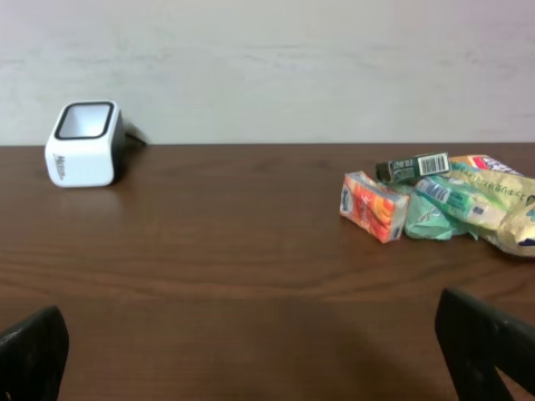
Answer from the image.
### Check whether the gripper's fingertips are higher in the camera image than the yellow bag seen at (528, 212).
nope

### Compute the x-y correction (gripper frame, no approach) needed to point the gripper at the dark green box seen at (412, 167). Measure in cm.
18.4 to the right, then 6.1 down

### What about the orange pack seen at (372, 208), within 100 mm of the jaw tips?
nope

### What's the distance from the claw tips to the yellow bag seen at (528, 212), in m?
0.340

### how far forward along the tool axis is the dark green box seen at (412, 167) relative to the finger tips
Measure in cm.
30.0

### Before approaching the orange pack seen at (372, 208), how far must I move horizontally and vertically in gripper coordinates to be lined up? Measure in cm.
13.2 to the right, then 9.1 down

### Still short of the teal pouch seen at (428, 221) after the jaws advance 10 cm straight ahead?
yep

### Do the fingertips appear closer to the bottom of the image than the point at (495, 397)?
nope

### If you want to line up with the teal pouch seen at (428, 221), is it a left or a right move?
right

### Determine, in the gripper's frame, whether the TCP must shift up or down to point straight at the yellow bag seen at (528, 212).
down

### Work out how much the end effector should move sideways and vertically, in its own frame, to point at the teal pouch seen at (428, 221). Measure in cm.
19.0 to the right, then 10.3 down

